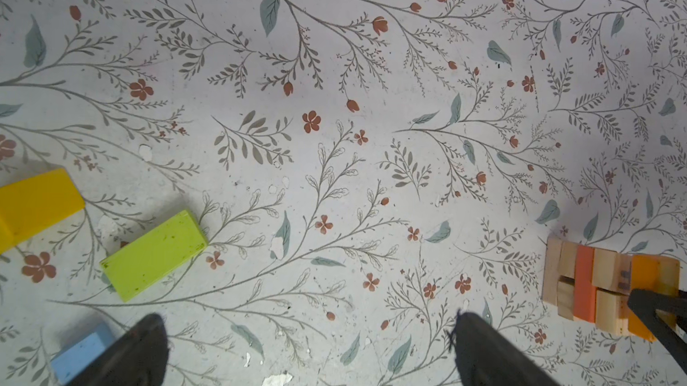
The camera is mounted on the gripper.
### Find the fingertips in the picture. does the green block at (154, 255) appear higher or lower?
In the picture, the green block at (154, 255) appears higher than the fingertips.

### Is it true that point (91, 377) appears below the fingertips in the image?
Yep.

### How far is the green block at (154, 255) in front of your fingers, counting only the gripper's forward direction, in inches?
About 3.8 in.

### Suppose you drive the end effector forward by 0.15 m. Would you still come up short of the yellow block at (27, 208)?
nope

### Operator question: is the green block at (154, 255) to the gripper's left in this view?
yep

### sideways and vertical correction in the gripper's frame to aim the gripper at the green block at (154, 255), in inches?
To center the green block at (154, 255) on the tool axis, the gripper moves 4.1 in left and 2.3 in down.

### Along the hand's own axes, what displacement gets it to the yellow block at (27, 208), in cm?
Shift 17.0 cm left, 2.0 cm down and 9.2 cm forward.

